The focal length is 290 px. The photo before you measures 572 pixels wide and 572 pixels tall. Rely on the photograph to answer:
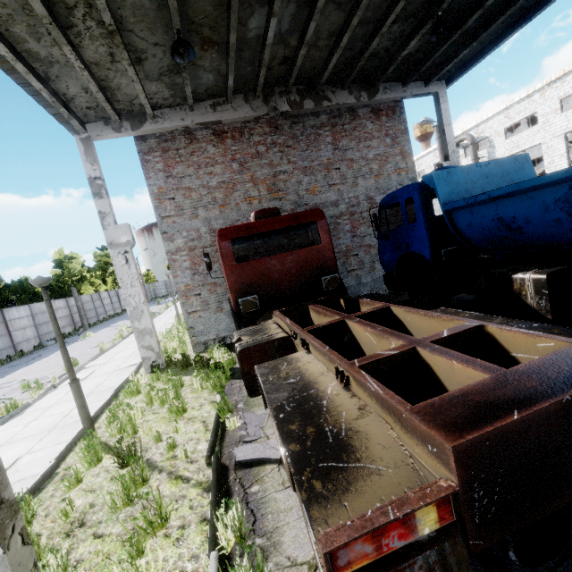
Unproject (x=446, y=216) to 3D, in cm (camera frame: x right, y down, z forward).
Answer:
(356, -154, 635)

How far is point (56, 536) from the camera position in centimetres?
351

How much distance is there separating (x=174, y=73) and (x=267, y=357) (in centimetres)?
822

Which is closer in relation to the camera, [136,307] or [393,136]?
[136,307]

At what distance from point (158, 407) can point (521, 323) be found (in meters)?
6.90

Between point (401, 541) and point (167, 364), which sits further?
point (167, 364)

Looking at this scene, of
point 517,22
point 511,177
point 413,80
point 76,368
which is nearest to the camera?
point 511,177

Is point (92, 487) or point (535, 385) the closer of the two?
point (535, 385)

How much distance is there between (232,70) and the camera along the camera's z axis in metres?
8.02

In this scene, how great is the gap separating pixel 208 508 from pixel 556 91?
33905 millimetres

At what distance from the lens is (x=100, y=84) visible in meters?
7.42

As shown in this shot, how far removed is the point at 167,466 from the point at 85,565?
1.36 meters

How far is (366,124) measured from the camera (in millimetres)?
11555

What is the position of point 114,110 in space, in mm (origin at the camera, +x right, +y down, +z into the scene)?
(-4993, -5124, 8344)

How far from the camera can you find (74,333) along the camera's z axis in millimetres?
28453

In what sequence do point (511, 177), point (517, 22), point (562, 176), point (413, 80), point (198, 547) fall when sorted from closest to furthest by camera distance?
point (198, 547), point (562, 176), point (511, 177), point (517, 22), point (413, 80)

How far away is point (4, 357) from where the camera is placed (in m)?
20.3

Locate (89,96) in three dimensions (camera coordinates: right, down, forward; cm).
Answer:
(-531, -511, 773)

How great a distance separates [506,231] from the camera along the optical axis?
5.41 m

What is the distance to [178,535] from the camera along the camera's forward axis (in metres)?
3.12

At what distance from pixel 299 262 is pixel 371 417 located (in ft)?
17.8

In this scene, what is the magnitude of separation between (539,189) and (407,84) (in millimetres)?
8718

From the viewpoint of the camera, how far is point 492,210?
17.7ft
